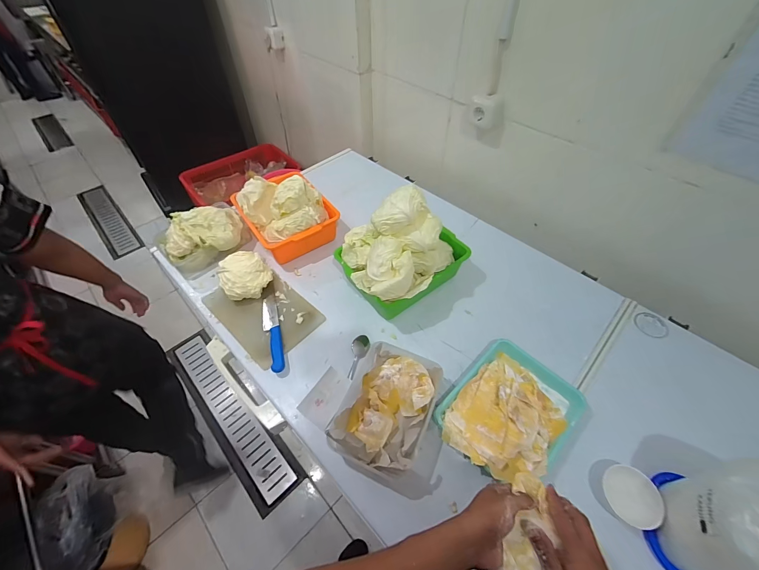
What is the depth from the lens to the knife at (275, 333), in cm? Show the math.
Edges: (267, 296), (279, 373)
Real size across the line of sight: about 19.1 cm
Size in pixels = sqrt((279 - 267)^2 + (373 - 296)^2) = 78 px
Focal length: about 320 px
Depth = focal length * real size / size in pixels = 320 * 19.1 / 78 = 78.4 cm
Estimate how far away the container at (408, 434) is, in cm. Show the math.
Edges: (431, 360), (371, 478)
Real size across the line of sight: about 26.6 cm
Size in pixels = sqrt((431 - 371)^2 + (478 - 360)^2) = 132 px
Depth = focal length * real size / size in pixels = 320 * 26.6 / 132 = 64.5 cm
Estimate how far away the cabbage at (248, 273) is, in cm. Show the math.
Edges: (216, 275), (272, 276)
Real size across the line of sight: about 15.1 cm
Size in pixels = sqrt((272 - 216)^2 + (276 - 275)^2) = 56 px
Depth = focal length * real size / size in pixels = 320 * 15.1 / 56 = 86.3 cm
